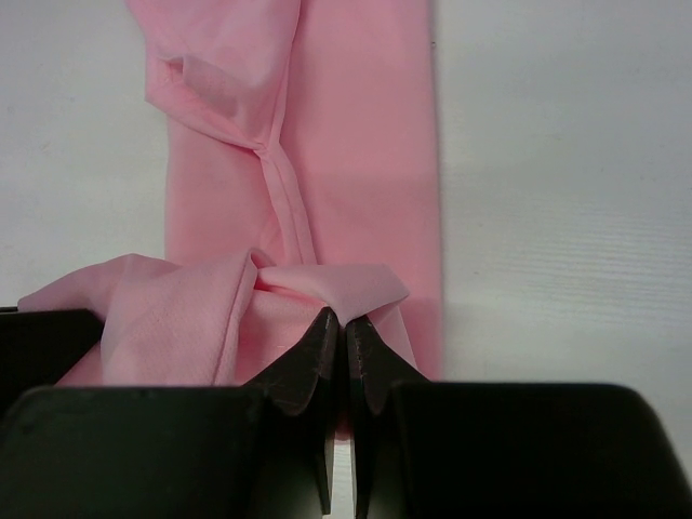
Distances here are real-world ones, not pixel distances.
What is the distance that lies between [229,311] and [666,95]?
23.0 cm

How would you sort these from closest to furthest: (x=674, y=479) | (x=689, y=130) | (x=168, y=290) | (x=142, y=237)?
(x=674, y=479), (x=168, y=290), (x=689, y=130), (x=142, y=237)

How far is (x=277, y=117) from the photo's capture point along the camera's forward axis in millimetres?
237

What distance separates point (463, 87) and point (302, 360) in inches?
7.65

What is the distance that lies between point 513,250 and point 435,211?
4.6 centimetres

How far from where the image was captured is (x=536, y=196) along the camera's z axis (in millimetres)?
222

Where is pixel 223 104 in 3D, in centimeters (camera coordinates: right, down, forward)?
(-6.2, -8.0, 22.2)

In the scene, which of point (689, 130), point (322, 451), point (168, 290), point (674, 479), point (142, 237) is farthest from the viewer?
point (142, 237)

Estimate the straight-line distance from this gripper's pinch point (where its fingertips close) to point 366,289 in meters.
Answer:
0.013

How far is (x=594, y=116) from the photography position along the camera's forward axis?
0.707 feet

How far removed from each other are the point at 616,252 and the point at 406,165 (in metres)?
0.116

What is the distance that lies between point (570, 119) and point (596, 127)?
1.3 centimetres

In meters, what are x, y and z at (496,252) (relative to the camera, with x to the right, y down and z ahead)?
(0.083, -0.003, 0.227)

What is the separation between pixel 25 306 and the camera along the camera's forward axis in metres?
0.156

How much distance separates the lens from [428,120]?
0.235m

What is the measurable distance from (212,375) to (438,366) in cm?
13.7

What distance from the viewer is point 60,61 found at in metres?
0.297

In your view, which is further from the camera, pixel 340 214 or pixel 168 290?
pixel 340 214

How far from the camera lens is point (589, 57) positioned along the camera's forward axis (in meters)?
0.216

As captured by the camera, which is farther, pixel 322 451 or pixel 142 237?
pixel 142 237

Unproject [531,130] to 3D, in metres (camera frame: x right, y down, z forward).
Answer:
(0.100, -0.067, 0.223)

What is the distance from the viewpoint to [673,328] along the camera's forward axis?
20.7 centimetres

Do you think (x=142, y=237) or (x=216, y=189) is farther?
(x=142, y=237)

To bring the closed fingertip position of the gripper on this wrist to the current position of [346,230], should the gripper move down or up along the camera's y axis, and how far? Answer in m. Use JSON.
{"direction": "up", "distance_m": 0.036}

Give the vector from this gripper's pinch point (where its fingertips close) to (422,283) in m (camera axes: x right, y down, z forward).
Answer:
(0.044, -0.007, 0.083)

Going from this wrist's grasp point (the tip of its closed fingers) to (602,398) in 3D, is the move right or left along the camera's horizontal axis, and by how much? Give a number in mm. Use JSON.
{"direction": "right", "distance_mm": 20}

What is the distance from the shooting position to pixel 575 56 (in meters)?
0.217
